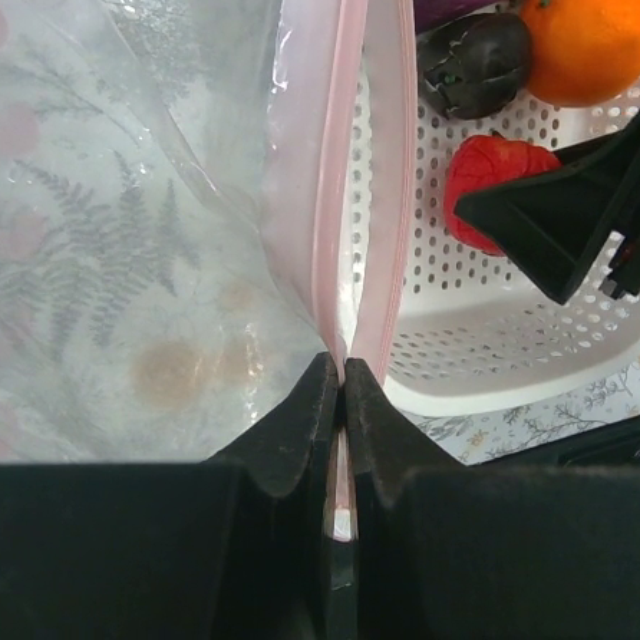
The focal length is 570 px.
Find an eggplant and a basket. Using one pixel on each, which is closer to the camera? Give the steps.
Eggplant: pixel (477, 59), depth ≈ 28.2 cm
Basket: pixel (482, 345), depth ≈ 35.0 cm
Compare the depths: 28.2 < 35.0
Closer: eggplant
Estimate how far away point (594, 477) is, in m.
0.033
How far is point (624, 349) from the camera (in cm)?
33.7
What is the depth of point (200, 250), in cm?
30.1
